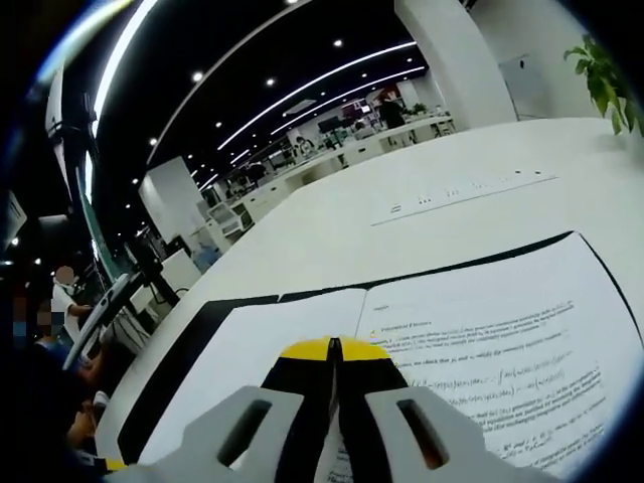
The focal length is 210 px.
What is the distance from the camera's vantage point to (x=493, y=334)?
7.9cm

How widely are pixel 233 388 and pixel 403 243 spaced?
209mm

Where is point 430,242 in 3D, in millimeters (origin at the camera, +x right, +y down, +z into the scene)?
(97, -4, 190)

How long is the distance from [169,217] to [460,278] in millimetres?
4722

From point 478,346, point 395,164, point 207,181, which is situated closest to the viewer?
point 478,346

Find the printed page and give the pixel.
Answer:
(502, 343)

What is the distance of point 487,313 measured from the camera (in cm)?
9.1

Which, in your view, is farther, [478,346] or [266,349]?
[266,349]

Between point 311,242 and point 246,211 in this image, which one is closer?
point 311,242

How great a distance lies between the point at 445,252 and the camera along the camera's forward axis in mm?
167

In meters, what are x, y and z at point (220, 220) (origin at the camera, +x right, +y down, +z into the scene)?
(-1.692, -0.393, 2.952)

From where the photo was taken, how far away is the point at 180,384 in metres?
0.152

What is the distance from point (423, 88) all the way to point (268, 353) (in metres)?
7.296

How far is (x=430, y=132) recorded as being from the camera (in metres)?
3.688

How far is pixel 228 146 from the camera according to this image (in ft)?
16.328

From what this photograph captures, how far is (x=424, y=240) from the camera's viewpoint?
0.197m

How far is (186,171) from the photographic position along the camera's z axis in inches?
151.70

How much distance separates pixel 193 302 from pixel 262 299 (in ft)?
0.726
